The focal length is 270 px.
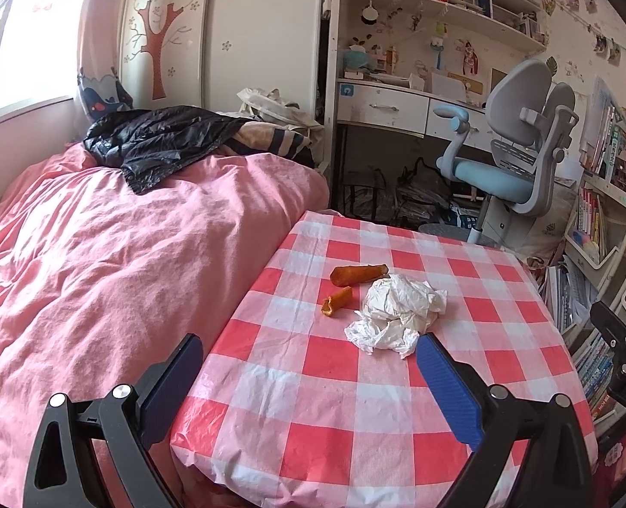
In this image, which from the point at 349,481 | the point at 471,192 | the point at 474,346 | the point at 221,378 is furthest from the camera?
the point at 471,192

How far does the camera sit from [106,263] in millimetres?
274

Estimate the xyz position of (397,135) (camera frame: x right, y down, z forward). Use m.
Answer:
(0.544, -0.763, 1.524)

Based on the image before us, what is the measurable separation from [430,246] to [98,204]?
0.665 meters

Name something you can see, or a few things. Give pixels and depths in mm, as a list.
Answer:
- black jacket (159,140): 648 mm

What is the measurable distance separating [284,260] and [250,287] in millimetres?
75

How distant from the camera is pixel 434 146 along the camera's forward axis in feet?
4.926

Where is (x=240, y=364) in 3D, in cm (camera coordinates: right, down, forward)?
(-7.2, 11.0, 24.3)

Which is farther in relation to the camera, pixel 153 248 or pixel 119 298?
pixel 153 248

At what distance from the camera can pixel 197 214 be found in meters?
0.400

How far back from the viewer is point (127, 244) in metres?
0.309

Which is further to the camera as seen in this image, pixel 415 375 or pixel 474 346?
pixel 474 346

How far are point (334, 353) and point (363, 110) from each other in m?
1.102

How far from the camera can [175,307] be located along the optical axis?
0.260 meters

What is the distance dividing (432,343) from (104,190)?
0.646 metres

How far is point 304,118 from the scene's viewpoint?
0.962m

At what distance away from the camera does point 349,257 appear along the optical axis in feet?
1.419

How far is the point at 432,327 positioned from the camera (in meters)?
0.309
